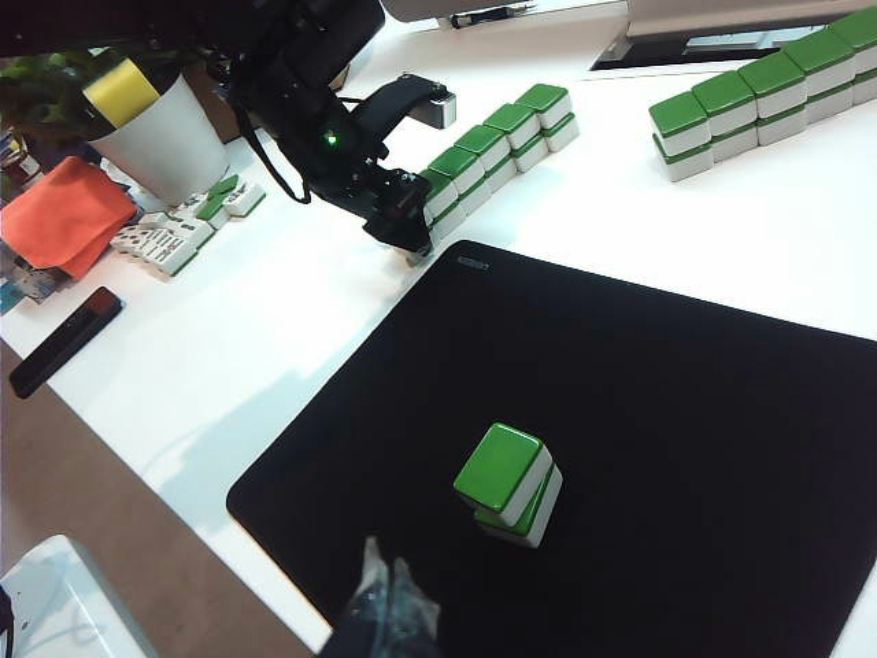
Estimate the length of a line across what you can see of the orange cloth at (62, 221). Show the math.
Actual size: about 15.7 cm
Endpoints: (26, 258), (107, 177)
Apparent size = sqrt((107 - 26)^2 + (258 - 177)^2) = 115 px
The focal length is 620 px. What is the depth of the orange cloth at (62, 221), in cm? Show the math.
Distance from the camera = focal length * actual size / apparent size = 620 * 15.7 / 115 = 84.6 cm
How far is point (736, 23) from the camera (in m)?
0.592
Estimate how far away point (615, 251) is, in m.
0.457
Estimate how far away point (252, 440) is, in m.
0.496
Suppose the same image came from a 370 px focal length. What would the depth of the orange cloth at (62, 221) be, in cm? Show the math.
Distance from the camera = focal length * actual size / apparent size = 370 * 15.7 / 115 = 50.5 cm
